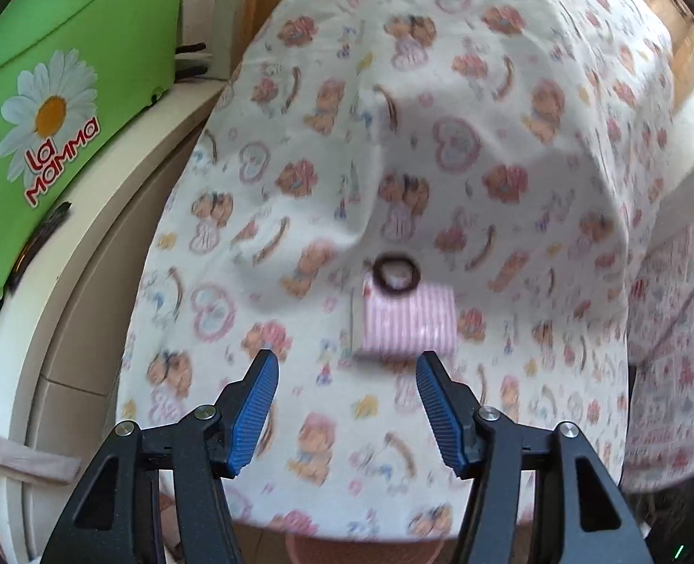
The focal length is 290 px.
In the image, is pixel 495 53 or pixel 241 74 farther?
pixel 241 74

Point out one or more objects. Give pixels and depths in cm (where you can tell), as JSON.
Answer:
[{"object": "dark brown hair tie", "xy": [397, 272]}, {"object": "small pink checked tissue pack", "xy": [405, 317], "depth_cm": 19.2}, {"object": "daisy logo", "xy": [54, 120]}]

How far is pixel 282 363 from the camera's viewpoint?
18.7cm

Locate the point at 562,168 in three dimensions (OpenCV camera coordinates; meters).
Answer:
(0.146, -0.077, 0.146)

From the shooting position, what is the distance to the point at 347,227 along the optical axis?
0.646 feet

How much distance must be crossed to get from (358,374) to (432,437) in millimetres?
74

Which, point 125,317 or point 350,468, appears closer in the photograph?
point 350,468

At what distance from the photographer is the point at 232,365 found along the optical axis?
0.176m

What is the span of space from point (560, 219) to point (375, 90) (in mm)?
162

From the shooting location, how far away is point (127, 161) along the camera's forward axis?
20.7cm

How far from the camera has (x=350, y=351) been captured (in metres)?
0.203

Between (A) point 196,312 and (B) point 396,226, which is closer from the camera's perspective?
(A) point 196,312

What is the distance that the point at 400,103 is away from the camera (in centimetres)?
15.4

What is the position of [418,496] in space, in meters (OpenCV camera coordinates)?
(0.051, 0.153, 0.161)

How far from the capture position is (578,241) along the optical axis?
7.29 inches

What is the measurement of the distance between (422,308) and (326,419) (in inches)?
3.92

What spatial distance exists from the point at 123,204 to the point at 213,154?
0.102 metres

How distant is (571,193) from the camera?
0.156 meters
